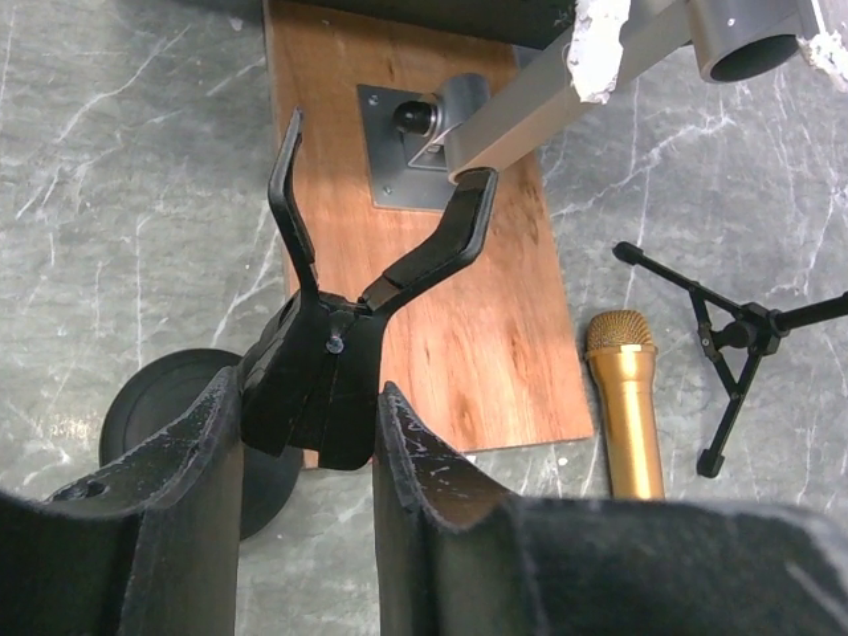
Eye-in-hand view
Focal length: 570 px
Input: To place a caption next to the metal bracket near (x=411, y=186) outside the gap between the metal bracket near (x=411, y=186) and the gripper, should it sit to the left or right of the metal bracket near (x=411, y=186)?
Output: right
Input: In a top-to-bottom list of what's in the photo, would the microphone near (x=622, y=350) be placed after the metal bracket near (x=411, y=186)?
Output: yes
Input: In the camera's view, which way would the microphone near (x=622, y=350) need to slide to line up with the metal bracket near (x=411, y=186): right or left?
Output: left
